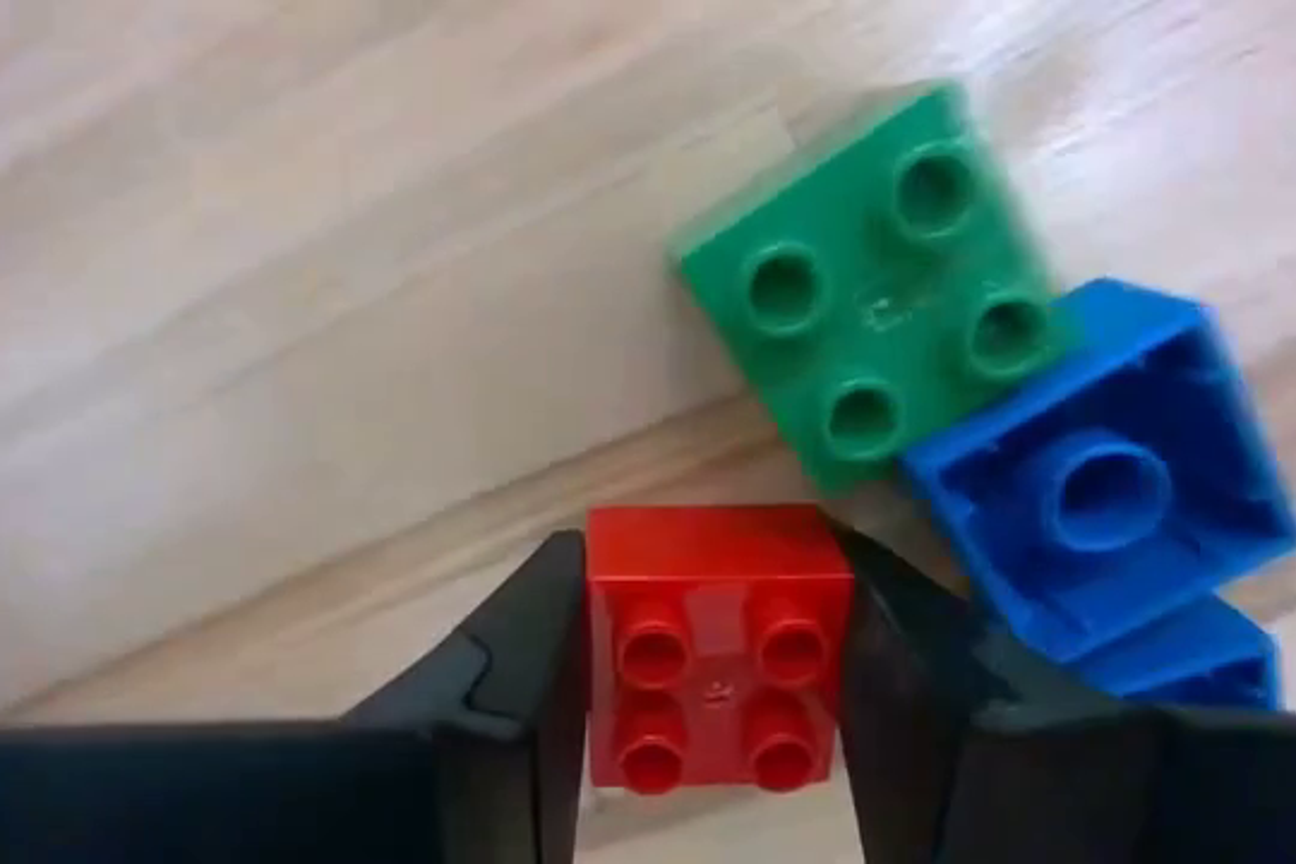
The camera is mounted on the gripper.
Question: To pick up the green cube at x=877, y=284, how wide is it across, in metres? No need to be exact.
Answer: 0.03 metres

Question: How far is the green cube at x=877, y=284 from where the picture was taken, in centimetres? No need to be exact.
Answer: 8 centimetres

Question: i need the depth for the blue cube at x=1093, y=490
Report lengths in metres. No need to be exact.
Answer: 0.09 metres

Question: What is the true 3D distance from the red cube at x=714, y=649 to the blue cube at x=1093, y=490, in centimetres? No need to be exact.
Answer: 5 centimetres

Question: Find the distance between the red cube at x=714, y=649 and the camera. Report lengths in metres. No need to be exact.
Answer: 0.09 metres

